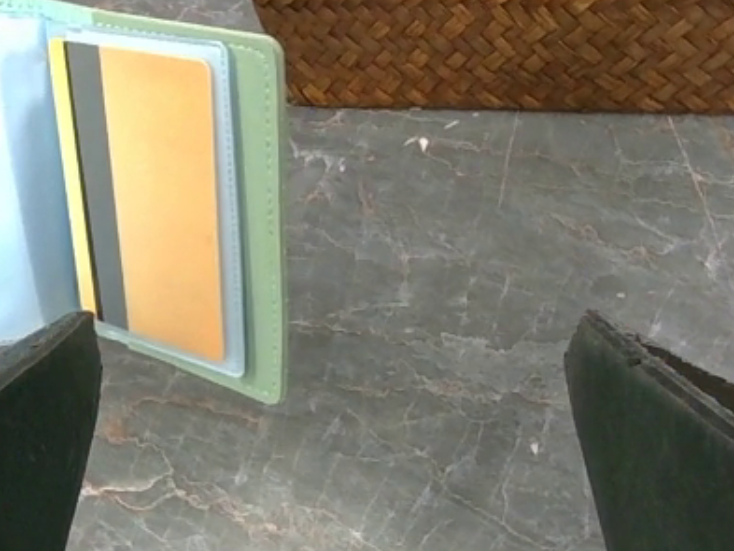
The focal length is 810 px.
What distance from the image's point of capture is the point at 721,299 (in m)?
0.334

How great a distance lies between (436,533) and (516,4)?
0.709ft

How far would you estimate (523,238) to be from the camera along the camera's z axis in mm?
365

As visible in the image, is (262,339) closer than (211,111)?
No

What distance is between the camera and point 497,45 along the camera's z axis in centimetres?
36.0

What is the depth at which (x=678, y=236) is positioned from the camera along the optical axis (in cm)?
35.0

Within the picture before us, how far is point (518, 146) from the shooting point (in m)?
0.389

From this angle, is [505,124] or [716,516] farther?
[505,124]

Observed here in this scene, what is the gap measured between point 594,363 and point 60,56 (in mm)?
158

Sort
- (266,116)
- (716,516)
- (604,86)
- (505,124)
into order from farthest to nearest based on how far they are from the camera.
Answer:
(505,124)
(604,86)
(266,116)
(716,516)

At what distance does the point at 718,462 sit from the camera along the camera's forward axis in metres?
0.092

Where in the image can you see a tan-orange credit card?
(161, 197)

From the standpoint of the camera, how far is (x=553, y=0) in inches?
13.01

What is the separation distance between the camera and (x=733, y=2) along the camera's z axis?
31.8 centimetres

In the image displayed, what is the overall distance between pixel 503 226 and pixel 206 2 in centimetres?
24.4

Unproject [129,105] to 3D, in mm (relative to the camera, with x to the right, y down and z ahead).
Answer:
(-61, -44, 204)

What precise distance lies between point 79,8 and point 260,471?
20.1cm

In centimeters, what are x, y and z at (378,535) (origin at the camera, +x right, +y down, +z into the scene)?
(0.4, 9.9, 31.5)
